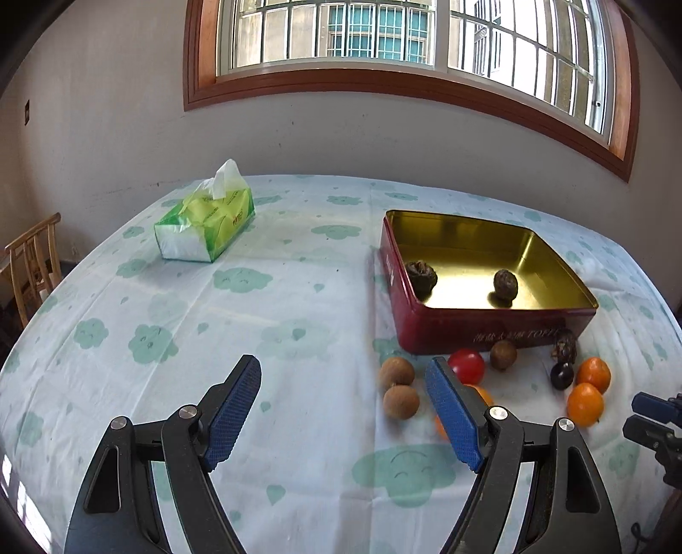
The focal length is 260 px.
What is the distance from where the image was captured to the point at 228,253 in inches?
12.27

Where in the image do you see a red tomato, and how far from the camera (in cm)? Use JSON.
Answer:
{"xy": [466, 364], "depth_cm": 17.0}

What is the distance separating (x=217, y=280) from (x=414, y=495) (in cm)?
27.3

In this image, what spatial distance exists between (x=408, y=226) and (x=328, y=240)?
0.106 meters

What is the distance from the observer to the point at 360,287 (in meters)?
0.270

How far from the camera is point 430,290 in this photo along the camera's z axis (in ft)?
0.878

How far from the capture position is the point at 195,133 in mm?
630

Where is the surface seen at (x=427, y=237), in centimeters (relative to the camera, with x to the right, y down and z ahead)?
(11.3, -6.8, 33.2)

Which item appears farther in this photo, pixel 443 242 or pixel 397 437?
pixel 443 242

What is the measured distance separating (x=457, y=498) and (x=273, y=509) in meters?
0.113

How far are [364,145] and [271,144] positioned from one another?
10.37 inches

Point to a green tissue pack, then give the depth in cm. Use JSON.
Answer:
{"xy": [204, 222], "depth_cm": 27.6}

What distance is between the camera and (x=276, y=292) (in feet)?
0.849

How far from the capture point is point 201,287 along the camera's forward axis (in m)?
0.259

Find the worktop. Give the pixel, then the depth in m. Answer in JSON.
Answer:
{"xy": [298, 298], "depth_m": 0.254}

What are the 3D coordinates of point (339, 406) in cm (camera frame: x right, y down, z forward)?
(-0.2, 8.2, 16.9)

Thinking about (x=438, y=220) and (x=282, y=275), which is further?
(x=438, y=220)

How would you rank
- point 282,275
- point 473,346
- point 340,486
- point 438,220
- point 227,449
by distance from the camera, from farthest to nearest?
point 438,220 > point 282,275 > point 473,346 > point 340,486 > point 227,449

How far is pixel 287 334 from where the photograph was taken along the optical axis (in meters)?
0.217

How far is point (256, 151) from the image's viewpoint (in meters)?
0.665

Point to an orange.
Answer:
(481, 393)
